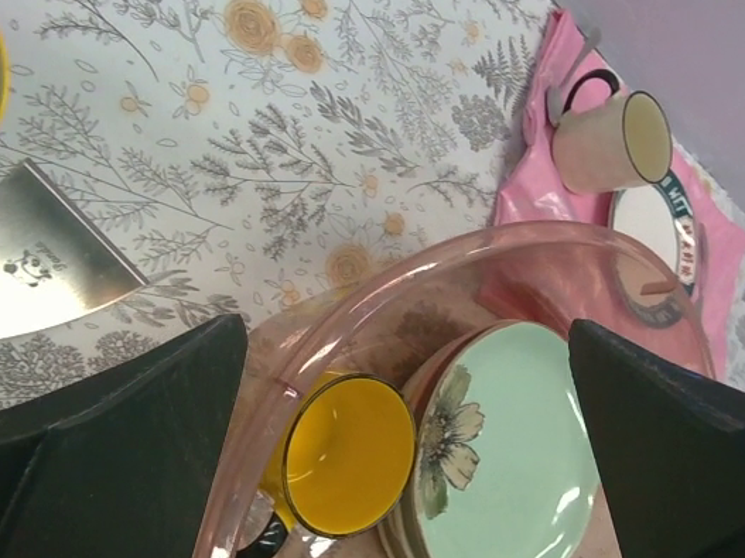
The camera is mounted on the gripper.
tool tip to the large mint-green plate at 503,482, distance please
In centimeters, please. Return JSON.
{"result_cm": 29.8}
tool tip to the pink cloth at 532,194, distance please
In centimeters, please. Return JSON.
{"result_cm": 39.0}
